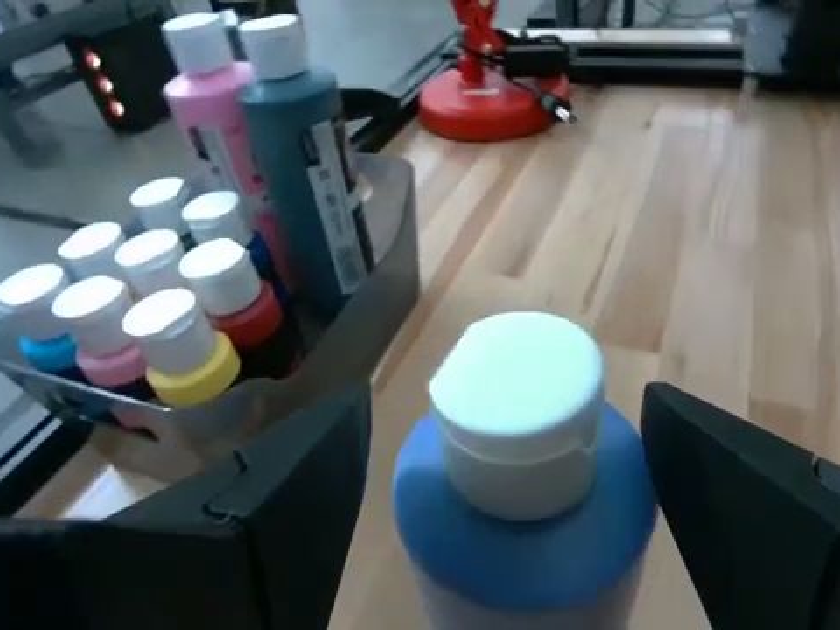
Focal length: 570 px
### To stack the blue bottle at (524, 499) on top of the pink bottle at (202, 90), which way across the picture must the blue bottle at (524, 499) be moved, right or left?
Left.

### To crop away whatever lies beyond the pink bottle at (202, 90), on the side opposite the blue bottle at (524, 499), which edge of the image would you trim, right or left?
Left.

